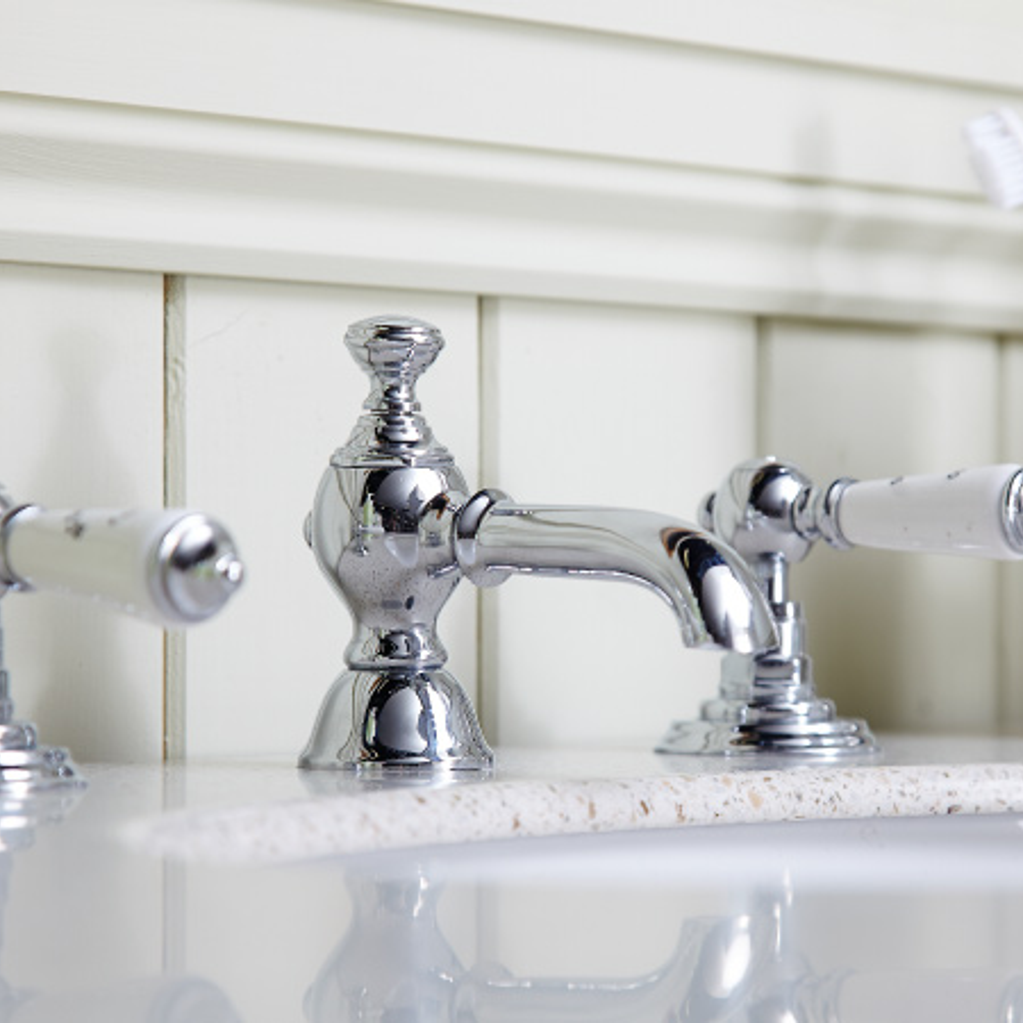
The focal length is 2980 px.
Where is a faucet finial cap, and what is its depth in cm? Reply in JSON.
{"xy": [392, 392], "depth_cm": 69.8}
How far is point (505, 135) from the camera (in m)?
0.773
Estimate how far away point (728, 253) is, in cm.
81.6
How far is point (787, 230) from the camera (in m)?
0.825
